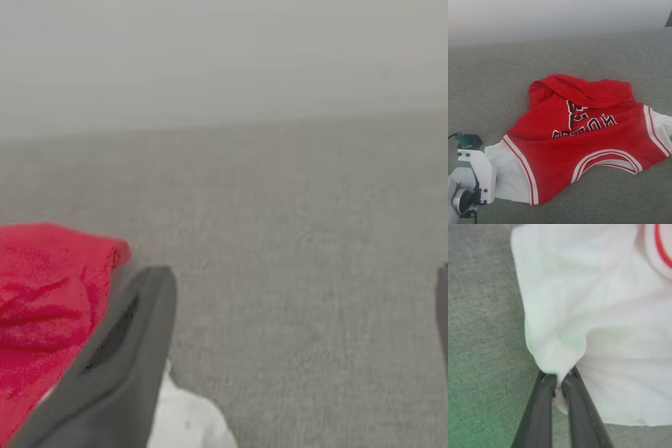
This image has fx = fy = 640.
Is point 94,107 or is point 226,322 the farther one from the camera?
point 94,107
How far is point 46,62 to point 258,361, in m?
0.441
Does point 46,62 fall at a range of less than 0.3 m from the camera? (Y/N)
N
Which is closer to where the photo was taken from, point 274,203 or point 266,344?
point 266,344
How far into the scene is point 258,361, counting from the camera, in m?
0.278
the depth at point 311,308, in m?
0.295
